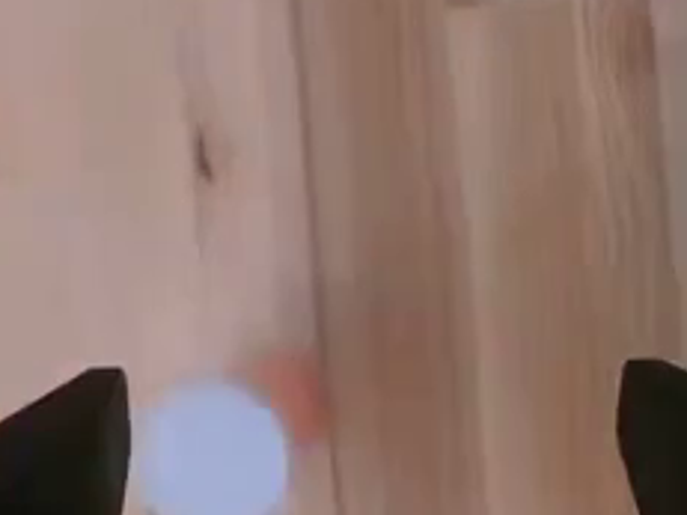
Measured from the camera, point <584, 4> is 216 mm away.
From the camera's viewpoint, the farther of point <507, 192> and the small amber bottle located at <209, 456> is point <507, 192>.
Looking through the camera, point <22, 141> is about 228 mm away.
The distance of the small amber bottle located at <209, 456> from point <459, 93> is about 103 mm.
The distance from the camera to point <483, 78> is 218 mm.
